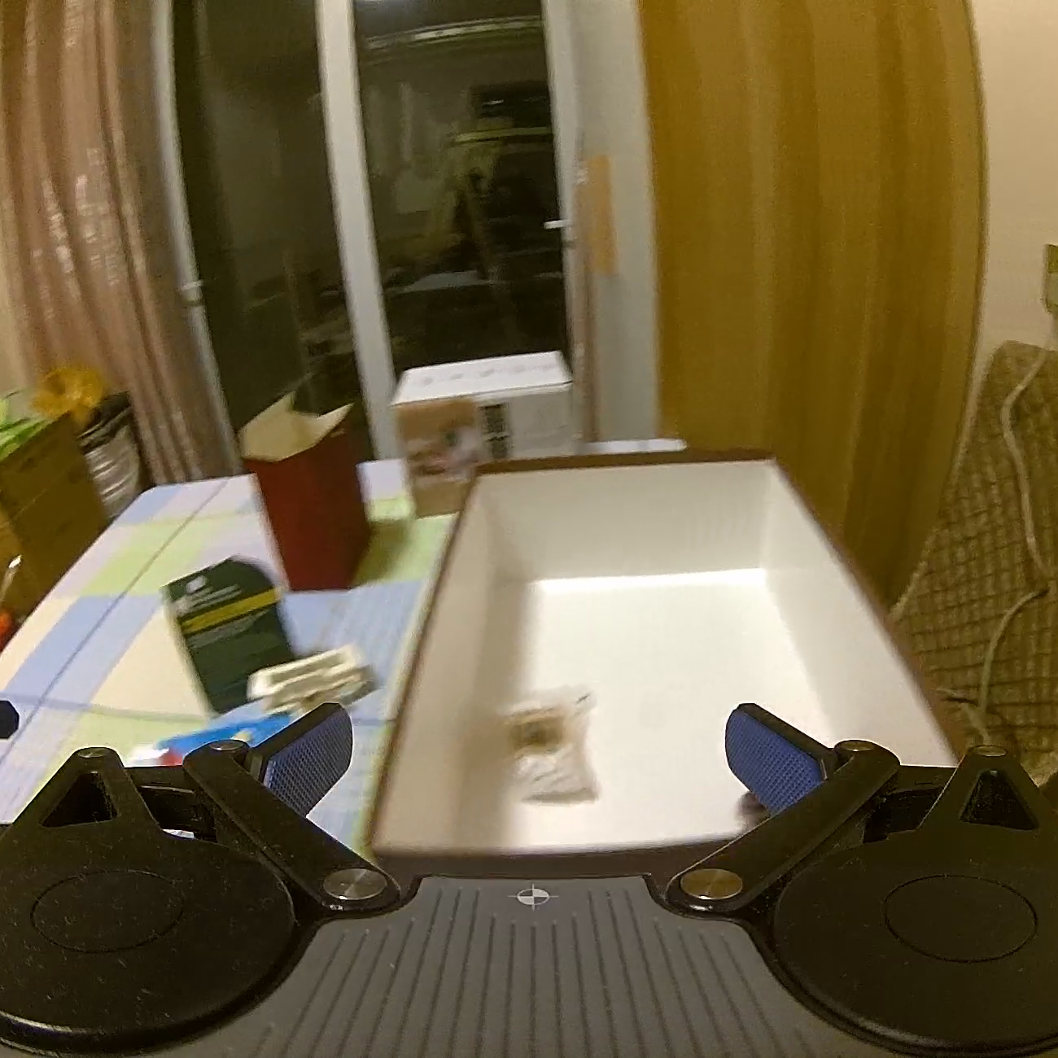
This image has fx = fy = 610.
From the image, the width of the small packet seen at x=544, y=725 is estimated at 0.044 meters.
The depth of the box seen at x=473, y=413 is 0.592 meters.
